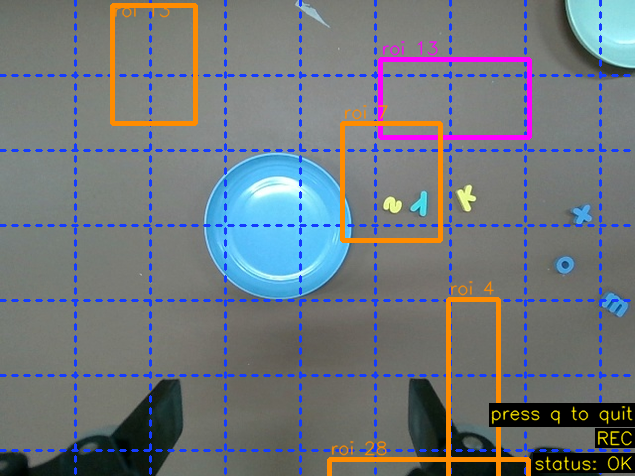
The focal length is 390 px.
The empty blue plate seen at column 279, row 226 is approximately 7.8 inches in width.
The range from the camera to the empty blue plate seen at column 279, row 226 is 21.0 inches.
